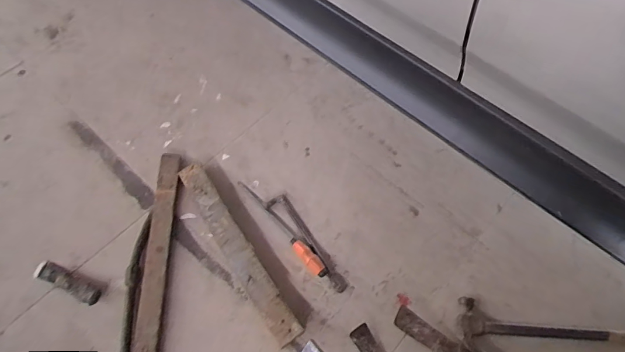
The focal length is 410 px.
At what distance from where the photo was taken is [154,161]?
969 mm

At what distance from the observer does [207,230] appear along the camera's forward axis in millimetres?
890

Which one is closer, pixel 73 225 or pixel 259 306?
pixel 259 306

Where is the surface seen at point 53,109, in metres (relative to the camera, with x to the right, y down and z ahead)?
(-0.646, -0.167, 1.023)

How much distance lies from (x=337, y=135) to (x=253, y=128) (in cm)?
21.6

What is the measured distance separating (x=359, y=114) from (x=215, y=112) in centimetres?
37.7

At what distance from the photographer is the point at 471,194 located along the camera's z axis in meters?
1.01

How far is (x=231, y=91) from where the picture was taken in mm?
1091

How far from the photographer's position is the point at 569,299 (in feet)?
2.92

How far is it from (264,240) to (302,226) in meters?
0.09

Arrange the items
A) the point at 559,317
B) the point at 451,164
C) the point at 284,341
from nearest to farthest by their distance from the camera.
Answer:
the point at 284,341
the point at 559,317
the point at 451,164

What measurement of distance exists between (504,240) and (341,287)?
1.300 feet

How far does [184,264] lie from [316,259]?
0.914ft

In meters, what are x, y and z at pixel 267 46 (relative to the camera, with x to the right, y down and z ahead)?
(-0.128, -0.367, 1.163)

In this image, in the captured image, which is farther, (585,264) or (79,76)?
(79,76)

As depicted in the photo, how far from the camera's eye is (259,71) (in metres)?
1.12

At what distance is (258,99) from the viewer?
1.09 metres

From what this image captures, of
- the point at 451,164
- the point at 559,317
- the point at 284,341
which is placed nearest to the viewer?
the point at 284,341

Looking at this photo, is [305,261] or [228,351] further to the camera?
[305,261]

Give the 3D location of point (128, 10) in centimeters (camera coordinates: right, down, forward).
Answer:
(-53.8, -48.2, 119.8)

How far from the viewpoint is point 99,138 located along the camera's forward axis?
0.97 meters

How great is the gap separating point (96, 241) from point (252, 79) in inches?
21.76

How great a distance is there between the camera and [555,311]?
2.844 feet
